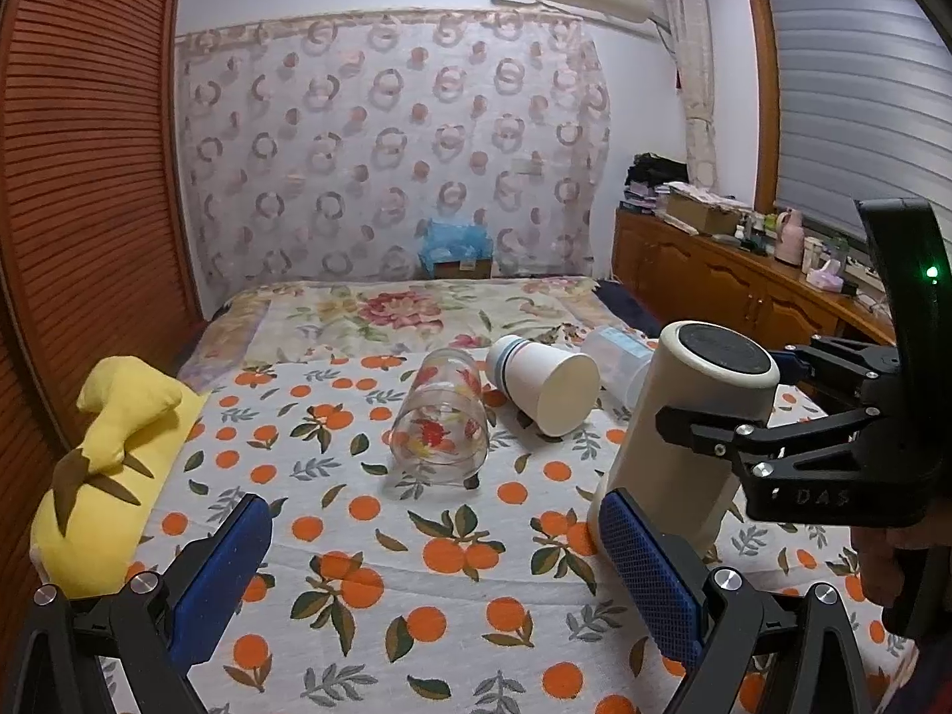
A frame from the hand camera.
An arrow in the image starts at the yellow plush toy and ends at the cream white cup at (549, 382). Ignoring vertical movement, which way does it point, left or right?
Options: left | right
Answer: right
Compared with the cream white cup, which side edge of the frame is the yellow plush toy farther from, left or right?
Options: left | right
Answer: right
